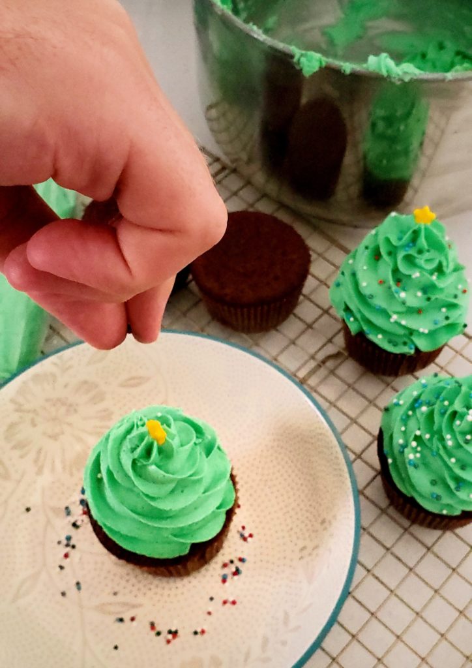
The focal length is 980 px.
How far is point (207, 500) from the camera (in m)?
0.450
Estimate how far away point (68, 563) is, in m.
0.471
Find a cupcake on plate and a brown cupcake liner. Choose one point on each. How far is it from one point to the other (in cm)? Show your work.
Cupcake on plate: pixel (161, 491), depth: about 43.9 cm
Brown cupcake liner: pixel (176, 562), depth: about 45.4 cm
Difference across the image: about 3.6 cm
Depth difference = 45.4 - 43.9 = 1.5 cm
Distance = sqrt(difference across the image^2 + depth difference^2) = sqrt(3.6^2 + 1.5^2) = 3.9 cm
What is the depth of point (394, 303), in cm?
49.6
